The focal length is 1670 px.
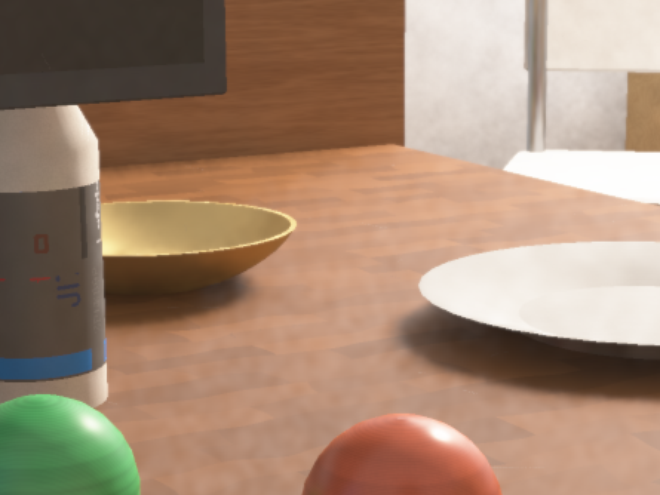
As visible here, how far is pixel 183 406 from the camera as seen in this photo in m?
0.667

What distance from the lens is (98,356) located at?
2.187 ft

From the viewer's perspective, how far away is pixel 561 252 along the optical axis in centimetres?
88.7

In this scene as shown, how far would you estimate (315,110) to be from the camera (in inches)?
54.59

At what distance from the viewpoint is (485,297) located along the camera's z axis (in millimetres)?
811

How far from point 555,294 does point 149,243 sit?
24.5 centimetres

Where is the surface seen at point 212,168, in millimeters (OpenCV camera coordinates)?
(-91, -62, 1300)

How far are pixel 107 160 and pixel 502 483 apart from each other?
78.6 centimetres

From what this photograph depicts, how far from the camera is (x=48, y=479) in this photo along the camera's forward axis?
0.457m

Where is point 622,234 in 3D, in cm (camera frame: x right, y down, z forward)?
(17.7, -0.8, 101.7)

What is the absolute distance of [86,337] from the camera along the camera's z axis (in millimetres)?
658

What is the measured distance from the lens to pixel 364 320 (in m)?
0.807

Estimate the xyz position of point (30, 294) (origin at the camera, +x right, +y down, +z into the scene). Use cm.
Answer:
(-11.5, 1.8, 64.2)

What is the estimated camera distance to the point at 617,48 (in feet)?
8.098
